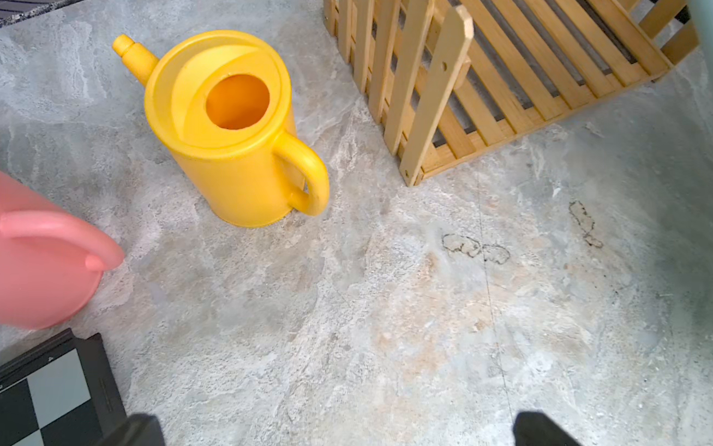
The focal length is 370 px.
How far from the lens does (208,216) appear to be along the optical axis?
12.79 inches

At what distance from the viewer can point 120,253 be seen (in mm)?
280

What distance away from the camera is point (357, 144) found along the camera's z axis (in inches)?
14.08

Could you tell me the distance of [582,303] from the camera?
318 mm

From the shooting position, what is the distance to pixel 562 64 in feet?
1.280

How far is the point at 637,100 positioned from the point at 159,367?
505mm

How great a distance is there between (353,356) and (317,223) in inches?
4.35

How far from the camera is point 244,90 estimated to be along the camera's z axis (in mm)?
246

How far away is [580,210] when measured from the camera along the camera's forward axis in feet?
1.134

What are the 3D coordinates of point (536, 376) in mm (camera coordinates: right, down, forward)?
(140, 113, 297)

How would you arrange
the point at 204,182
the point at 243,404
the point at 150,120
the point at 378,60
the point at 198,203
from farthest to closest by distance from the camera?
the point at 198,203 > the point at 378,60 > the point at 243,404 > the point at 204,182 > the point at 150,120

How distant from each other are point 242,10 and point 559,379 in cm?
45.8

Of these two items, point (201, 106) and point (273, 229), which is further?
point (273, 229)

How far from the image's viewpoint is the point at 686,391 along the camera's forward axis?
29.9 centimetres

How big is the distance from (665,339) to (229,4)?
518 mm

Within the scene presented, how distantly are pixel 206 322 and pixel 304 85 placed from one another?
0.773ft

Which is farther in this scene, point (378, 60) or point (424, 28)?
point (378, 60)

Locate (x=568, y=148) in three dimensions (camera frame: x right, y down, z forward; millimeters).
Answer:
(202, -67, 367)

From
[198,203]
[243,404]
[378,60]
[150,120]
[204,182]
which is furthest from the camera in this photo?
[198,203]

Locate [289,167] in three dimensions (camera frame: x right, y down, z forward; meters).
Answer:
(-0.052, -0.038, 0.273)

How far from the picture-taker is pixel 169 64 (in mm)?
235

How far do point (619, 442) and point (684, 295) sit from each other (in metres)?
0.130

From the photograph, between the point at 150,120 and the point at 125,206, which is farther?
the point at 125,206
